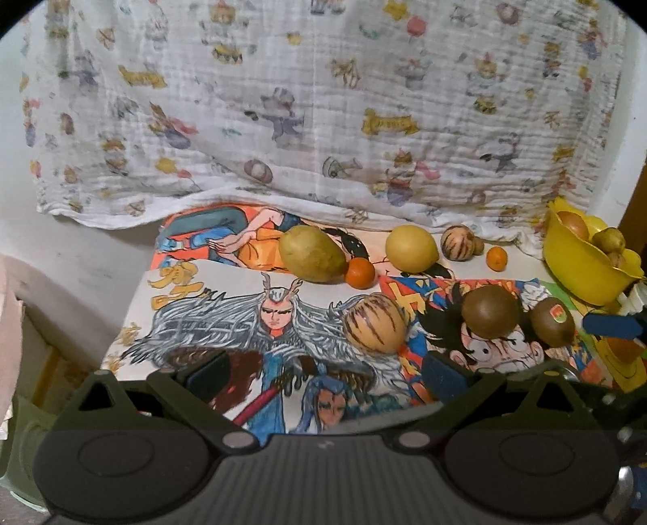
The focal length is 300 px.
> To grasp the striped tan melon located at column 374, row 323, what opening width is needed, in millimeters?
Roughly 52 millimeters
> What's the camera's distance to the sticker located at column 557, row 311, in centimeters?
Roughly 26.6 centimeters
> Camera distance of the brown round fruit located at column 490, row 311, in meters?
Roughly 0.266 meters
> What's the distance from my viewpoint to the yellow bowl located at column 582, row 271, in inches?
Roughly 12.5 inches
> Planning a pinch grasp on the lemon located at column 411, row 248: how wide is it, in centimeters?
Roughly 6.0 centimeters
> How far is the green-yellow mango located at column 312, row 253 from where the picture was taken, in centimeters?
Roughly 29.1 centimeters
